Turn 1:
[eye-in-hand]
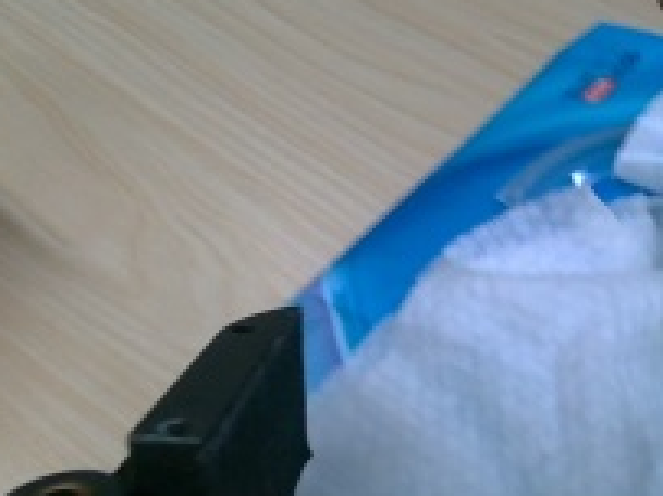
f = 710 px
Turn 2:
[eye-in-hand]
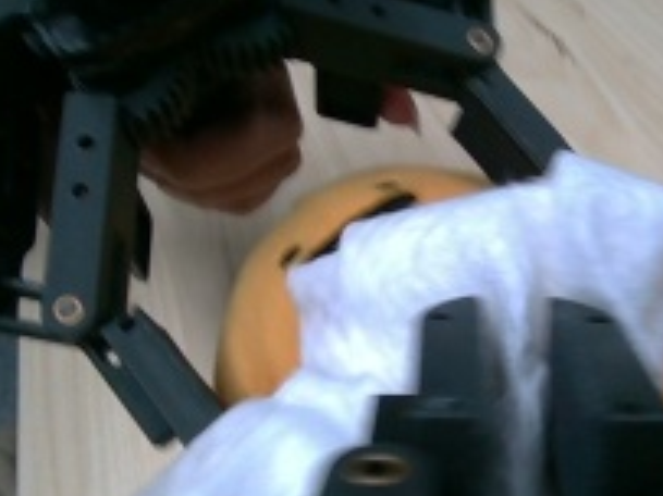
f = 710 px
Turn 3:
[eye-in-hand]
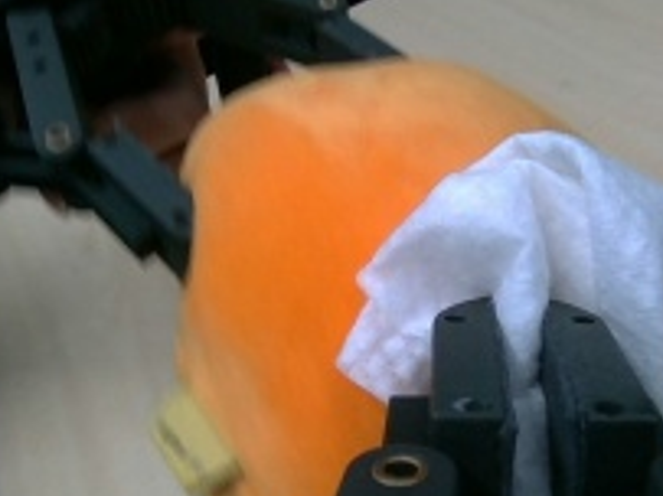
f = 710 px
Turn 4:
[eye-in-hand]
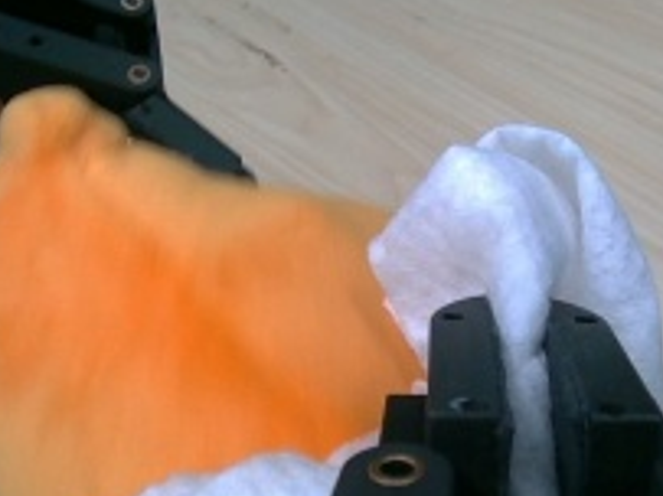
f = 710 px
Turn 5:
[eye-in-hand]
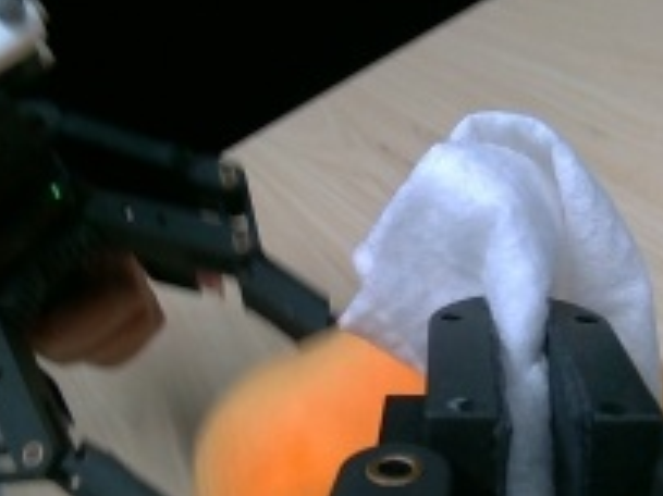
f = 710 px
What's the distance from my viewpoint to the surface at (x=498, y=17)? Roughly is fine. The depth is 53 centimetres.
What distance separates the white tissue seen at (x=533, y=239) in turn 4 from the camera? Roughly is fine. The depth is 10 centimetres.
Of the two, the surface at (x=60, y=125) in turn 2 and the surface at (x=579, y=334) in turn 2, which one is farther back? The surface at (x=60, y=125) in turn 2 is further.
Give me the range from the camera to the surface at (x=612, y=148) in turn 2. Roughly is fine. Approximately 28 centimetres.
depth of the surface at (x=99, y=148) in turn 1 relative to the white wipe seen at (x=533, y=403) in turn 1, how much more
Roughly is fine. That's about 16 centimetres.
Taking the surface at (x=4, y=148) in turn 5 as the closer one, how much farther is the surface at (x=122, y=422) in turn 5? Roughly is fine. About 14 centimetres further away.
